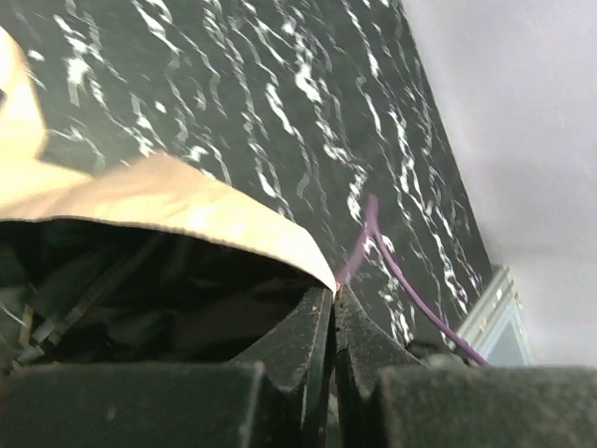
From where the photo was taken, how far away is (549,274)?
0.695 meters

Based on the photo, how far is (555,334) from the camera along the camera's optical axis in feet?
2.463

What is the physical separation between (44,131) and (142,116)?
7.3 centimetres

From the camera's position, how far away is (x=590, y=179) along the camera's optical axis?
574mm

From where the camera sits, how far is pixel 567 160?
1.910 ft

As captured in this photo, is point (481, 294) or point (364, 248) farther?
point (481, 294)

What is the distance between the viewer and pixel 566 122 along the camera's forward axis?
558mm

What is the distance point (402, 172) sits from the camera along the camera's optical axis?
0.578 m

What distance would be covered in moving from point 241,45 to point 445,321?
46.4 centimetres

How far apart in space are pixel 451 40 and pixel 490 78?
7.9cm

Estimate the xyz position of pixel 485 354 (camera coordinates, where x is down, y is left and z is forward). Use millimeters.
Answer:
(220, -313, 692)

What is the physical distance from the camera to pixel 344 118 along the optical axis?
514mm

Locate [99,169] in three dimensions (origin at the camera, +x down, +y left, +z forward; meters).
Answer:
(-0.041, 0.151, 0.343)

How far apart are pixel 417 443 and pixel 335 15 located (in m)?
0.555

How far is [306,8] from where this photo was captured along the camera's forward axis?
0.488 meters

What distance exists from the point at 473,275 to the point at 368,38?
400 mm

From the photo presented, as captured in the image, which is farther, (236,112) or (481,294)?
(481,294)

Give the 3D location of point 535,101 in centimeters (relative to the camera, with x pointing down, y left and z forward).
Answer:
(-17.1, -33.1, 57.1)

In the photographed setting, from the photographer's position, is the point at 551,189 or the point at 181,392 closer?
the point at 181,392

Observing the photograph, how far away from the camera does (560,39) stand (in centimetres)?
51.4

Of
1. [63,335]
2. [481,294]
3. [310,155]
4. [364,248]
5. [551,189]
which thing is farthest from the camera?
[481,294]

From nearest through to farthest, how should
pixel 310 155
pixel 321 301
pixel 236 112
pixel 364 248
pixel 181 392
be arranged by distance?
pixel 181 392 < pixel 321 301 < pixel 236 112 < pixel 310 155 < pixel 364 248
